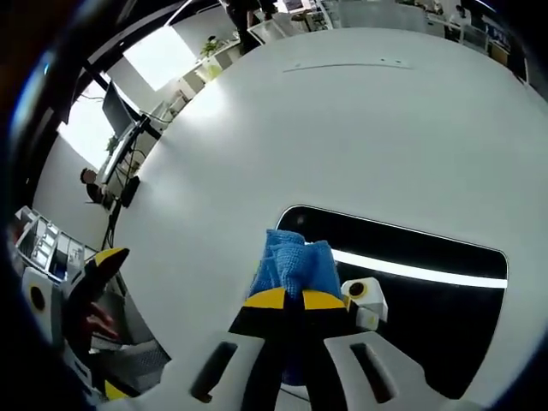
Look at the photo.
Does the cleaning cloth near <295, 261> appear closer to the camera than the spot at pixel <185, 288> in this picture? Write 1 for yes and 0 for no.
1
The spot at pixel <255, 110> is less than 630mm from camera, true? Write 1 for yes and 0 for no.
1
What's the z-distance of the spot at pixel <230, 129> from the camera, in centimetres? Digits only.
27.7
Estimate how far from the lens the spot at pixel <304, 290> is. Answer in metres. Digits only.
0.097
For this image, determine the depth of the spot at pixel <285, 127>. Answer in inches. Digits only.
8.9
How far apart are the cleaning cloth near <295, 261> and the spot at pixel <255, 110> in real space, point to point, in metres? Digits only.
0.272
